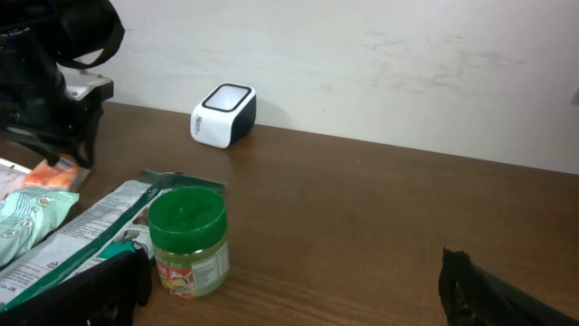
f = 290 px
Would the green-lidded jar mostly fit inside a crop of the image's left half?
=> yes
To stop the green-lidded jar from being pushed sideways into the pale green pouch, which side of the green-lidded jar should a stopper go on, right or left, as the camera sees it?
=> left
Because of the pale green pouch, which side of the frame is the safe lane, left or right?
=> right
